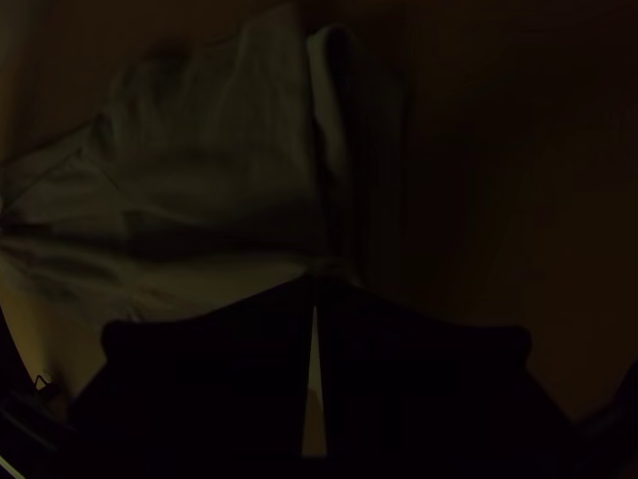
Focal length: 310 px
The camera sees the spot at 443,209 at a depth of 166 millimeters.
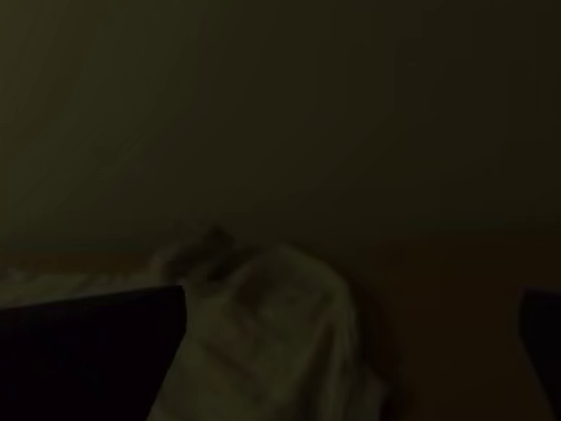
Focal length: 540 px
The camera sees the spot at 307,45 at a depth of 550 millimeters.
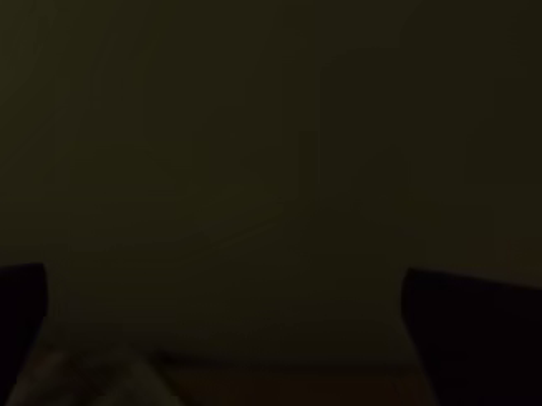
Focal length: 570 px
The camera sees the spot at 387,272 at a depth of 507 millimeters.
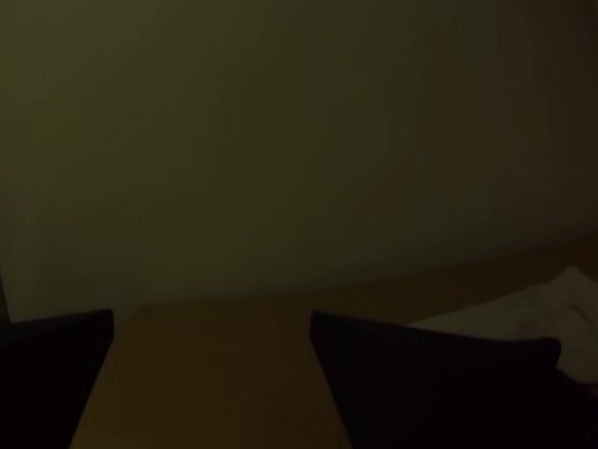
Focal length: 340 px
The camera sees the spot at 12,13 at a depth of 414 millimeters.
